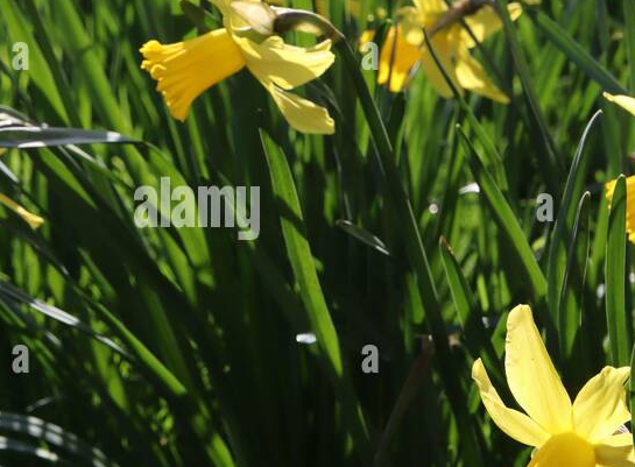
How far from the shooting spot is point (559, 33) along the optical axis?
5.04ft

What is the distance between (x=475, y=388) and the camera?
154 centimetres

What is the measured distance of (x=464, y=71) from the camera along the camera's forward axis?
168 centimetres

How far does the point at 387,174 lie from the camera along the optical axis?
133cm

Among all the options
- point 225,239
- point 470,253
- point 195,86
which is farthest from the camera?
point 470,253

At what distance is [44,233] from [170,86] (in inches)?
23.9

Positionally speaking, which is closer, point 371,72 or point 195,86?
point 195,86

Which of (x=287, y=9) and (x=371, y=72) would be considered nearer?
(x=287, y=9)

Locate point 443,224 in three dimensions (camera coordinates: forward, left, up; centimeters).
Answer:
(165, -15, 1)

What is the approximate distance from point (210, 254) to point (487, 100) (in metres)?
0.67

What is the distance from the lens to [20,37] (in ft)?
5.34

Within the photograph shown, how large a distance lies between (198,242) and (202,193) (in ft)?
0.20

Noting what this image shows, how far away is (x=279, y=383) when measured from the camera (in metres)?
1.66

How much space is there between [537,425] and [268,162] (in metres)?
0.47

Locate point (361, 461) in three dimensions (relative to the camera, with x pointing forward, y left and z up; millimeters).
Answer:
(1507, -49, -257)

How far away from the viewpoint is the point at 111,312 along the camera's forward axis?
1.64 m

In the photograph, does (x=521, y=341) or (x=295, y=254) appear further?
(x=295, y=254)

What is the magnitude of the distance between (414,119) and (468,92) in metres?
0.14

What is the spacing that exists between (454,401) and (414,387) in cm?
12

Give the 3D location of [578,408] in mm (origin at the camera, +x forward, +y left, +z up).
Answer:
(1151, -220, -148)

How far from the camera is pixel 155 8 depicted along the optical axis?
1768 mm

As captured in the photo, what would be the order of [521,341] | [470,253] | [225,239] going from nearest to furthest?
[521,341], [225,239], [470,253]

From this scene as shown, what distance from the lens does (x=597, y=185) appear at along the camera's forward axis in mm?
1854
